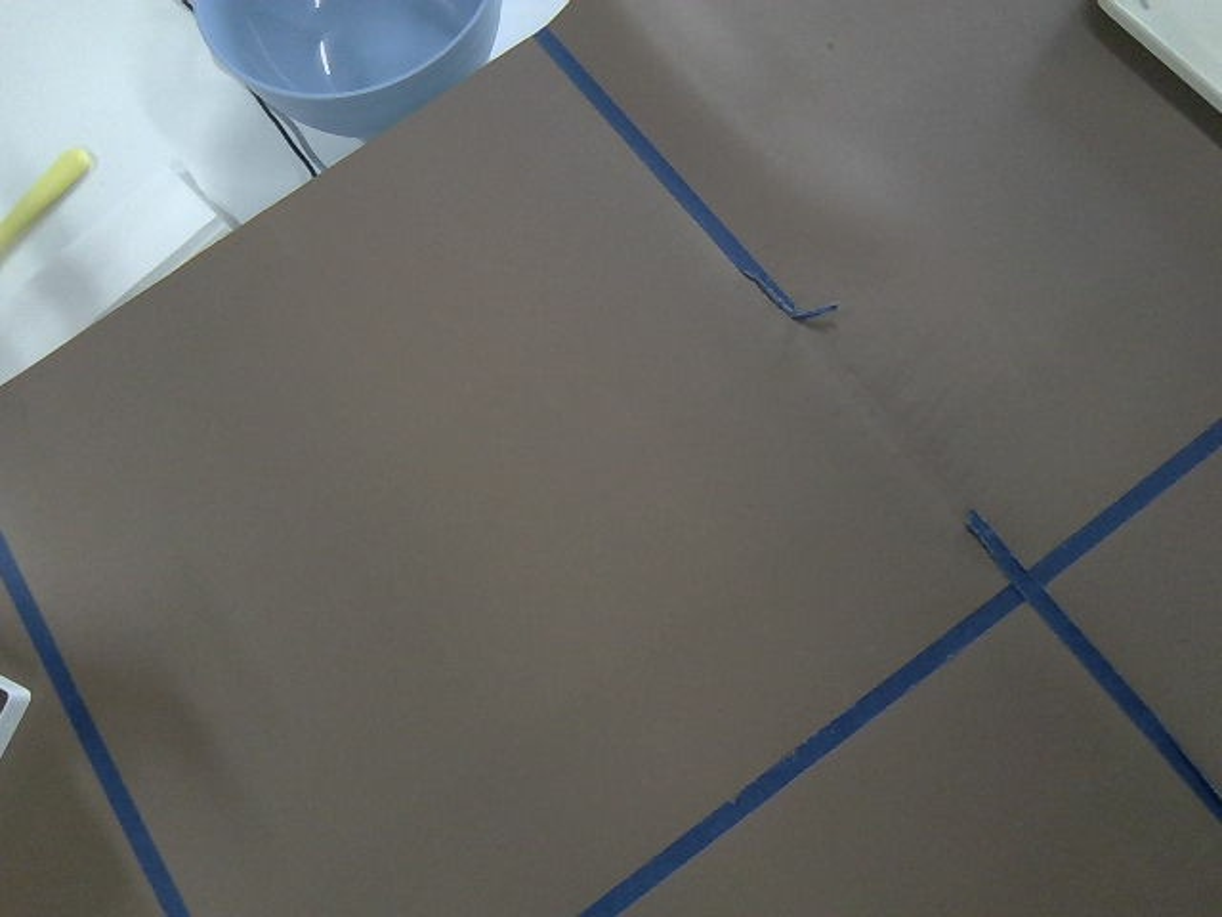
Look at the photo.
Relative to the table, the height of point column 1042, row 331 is 0.0 in.
